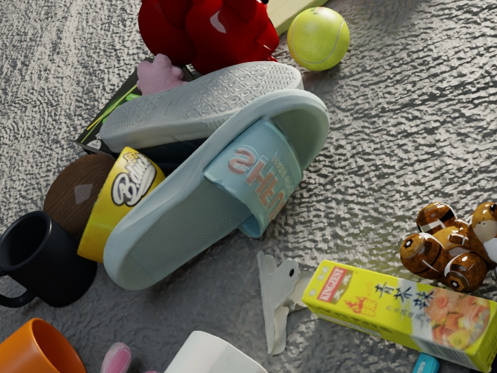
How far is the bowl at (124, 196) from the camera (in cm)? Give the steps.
Edge pixels: (147, 157), (77, 252)
True size parallel to the image plane ~ 11.8 cm
Size in the image = sqrt((147 - 77)**2 + (252 - 157)**2) = 118 px
Focal length ~ 650 px
Depth = focal length * true size / size in the image = 650 * 11.8 / 118 = 65.0 cm
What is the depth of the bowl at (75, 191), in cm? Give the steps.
Edge pixels: (106, 154), (70, 234)
True size parallel to the image plane ~ 9.9 cm
Size in the image = sqrt((106 - 70)**2 + (234 - 154)**2) = 88 px
Depth = focal length * true size / size in the image = 650 * 9.9 / 88 = 73.1 cm
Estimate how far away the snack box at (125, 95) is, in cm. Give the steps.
Edge pixels: (87, 152), (184, 65)
True size parallel to the image plane ~ 16.3 cm
Size in the image = sqrt((184 - 87)**2 + (152 - 65)**2) = 130 px
Depth = focal length * true size / size in the image = 650 * 16.3 / 130 = 81.5 cm
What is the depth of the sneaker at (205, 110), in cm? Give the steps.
Edge pixels: (105, 145), (302, 76)
True size parallel to the image plane ~ 21.4 cm
Size in the image = sqrt((302 - 105)**2 + (145 - 76)**2) = 209 px
Depth = focal length * true size / size in the image = 650 * 21.4 / 209 = 66.6 cm
